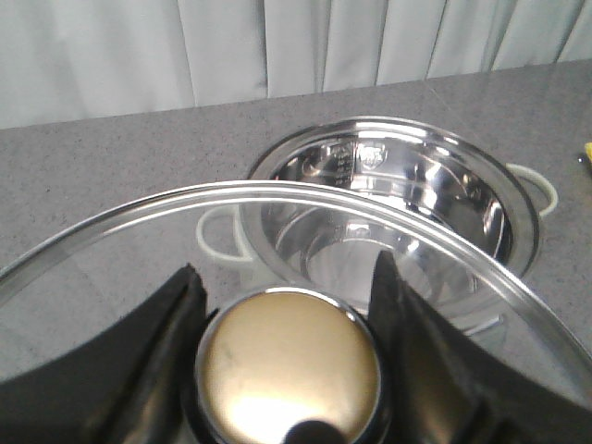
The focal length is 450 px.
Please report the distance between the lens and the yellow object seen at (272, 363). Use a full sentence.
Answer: From the lens, the yellow object seen at (272, 363) is about 0.09 m away.
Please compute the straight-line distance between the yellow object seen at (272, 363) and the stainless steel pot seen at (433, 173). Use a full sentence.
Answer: Between the yellow object seen at (272, 363) and the stainless steel pot seen at (433, 173), the distance is 0.38 m.
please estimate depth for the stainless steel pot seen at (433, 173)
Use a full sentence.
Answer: The stainless steel pot seen at (433, 173) appears at a camera distance of 0.44 m.
